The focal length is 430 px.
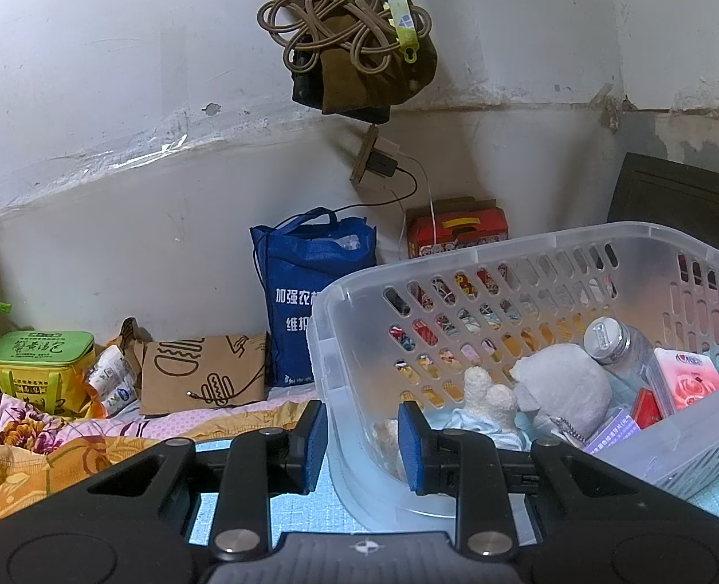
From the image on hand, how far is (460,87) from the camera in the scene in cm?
95.5

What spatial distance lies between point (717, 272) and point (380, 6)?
0.660 meters

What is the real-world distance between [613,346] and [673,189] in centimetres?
102.8

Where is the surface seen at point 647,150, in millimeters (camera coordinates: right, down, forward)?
(871, -444, 1037)

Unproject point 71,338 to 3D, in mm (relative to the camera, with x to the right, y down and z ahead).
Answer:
(-687, 100, 850)

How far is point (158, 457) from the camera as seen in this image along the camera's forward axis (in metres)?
0.084

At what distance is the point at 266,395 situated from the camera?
0.922 m

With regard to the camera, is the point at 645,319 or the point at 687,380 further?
the point at 645,319

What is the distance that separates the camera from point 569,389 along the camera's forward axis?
0.768 ft

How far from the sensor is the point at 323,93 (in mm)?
695

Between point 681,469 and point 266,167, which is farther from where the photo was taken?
point 266,167

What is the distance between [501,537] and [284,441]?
5.9cm

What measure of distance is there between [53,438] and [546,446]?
3.031 feet

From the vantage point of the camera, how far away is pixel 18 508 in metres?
0.449

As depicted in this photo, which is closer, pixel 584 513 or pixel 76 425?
pixel 584 513

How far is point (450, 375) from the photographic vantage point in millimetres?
277

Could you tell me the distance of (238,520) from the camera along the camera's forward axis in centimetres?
6.4

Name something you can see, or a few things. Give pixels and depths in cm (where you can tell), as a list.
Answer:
- bottle (618, 346): 24.3 cm
- pink packet (690, 375): 21.6 cm
- clear plastic basket (564, 249)
- grey plush toy (564, 386): 23.6 cm
